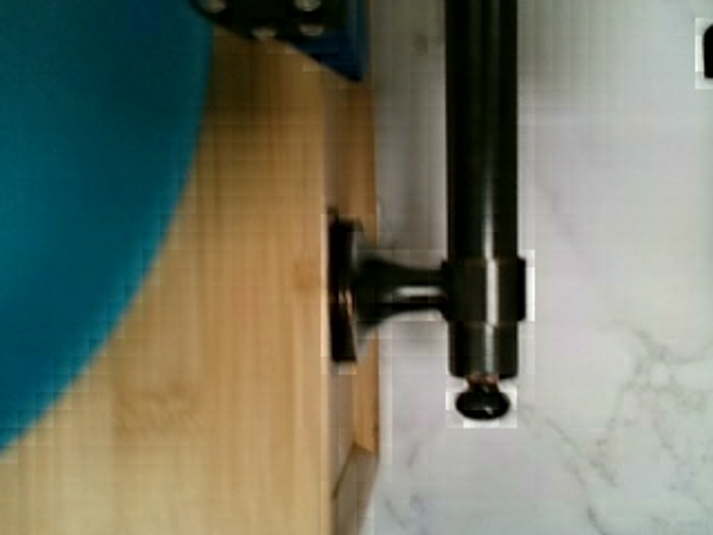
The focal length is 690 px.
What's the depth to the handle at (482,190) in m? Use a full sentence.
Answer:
The depth of the handle at (482,190) is 0.193 m.
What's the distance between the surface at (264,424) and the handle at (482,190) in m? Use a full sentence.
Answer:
The surface at (264,424) and the handle at (482,190) sit about 0.087 m from each other.
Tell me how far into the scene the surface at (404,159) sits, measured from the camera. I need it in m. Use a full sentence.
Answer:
Seen from the camera, the surface at (404,159) lies at a depth of 0.283 m.
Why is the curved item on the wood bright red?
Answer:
The curved item on the wood is actually blue, not red.
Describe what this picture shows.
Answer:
A close view from above shows a light wooden object with a dark metal handle on its side, a blue curved item on top of the wood, and a white marbled surface beside it.
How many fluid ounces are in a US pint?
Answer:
16 fluid ounces
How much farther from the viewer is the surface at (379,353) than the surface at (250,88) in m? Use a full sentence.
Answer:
The front-to-back separation from the surface at (250,88) back to the surface at (379,353) is 0.133 m.
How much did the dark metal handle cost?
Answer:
The photo can't show what the handle cost.
